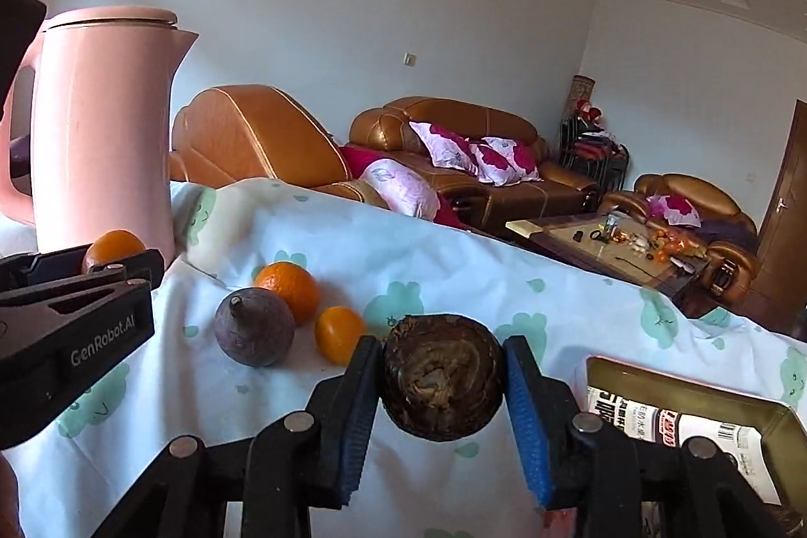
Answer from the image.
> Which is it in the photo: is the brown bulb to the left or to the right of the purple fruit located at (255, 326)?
right
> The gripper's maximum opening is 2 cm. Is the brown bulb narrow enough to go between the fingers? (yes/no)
No.
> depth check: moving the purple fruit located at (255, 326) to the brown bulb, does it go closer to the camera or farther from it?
closer
